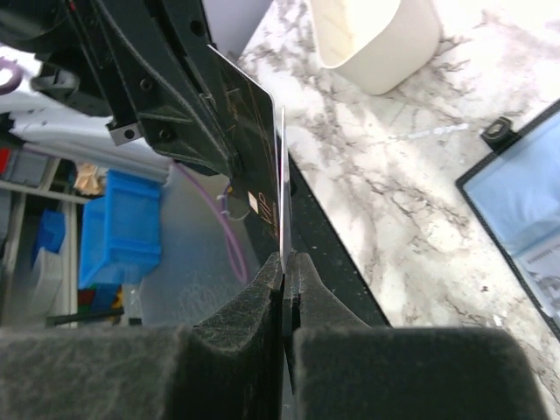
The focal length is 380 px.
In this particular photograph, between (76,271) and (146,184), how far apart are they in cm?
179.3

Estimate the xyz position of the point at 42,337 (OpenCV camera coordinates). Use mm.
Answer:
(-21, 11, 35)

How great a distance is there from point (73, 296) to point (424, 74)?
235.9 centimetres

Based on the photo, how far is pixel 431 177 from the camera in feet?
1.137

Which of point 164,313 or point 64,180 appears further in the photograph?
point 64,180

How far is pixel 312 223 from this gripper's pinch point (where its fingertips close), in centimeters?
31.6

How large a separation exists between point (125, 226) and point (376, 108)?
1.864ft

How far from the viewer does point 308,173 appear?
48.9 cm

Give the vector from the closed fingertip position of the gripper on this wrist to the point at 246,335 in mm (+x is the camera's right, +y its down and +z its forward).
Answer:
(-10, 4, -79)

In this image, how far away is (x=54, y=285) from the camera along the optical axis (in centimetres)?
223.8

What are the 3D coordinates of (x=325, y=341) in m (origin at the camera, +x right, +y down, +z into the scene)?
(0.004, 0.012, 0.033)

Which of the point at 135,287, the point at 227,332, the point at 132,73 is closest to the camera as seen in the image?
the point at 227,332

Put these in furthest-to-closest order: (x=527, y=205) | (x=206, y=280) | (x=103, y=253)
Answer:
(x=103, y=253), (x=206, y=280), (x=527, y=205)

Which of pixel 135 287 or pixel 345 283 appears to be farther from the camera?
pixel 135 287

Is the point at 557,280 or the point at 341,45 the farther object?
the point at 341,45

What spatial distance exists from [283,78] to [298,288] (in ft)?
1.733

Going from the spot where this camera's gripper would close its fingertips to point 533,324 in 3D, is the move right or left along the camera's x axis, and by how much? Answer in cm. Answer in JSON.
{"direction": "right", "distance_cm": 17.8}

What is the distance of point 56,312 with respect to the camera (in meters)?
2.181

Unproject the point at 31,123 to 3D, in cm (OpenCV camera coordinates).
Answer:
(-31.1, -10.8, 49.5)

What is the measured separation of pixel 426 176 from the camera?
1.152 ft

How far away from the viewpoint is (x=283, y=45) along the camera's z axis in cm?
59.8

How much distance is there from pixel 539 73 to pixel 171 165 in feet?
2.344

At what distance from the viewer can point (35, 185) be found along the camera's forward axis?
245.6cm

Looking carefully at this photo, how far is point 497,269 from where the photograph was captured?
0.935 feet

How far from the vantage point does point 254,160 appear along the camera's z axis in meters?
0.174

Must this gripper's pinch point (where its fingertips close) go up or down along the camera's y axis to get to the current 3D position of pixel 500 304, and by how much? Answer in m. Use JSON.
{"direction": "down", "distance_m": 0.053}

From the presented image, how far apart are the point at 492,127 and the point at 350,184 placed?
0.559 ft
